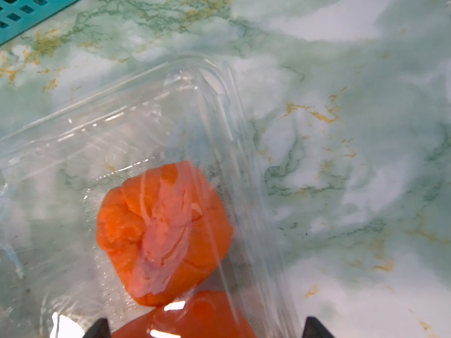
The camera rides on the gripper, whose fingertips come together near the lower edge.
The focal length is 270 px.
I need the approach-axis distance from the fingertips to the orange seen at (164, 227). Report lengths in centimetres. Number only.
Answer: 3.3
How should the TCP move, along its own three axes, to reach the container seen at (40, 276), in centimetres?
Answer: left: 11.0 / down: 4.9 / forward: 7.3
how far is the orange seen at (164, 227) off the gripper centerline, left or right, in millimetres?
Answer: left: 15
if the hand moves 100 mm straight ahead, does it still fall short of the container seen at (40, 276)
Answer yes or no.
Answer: no
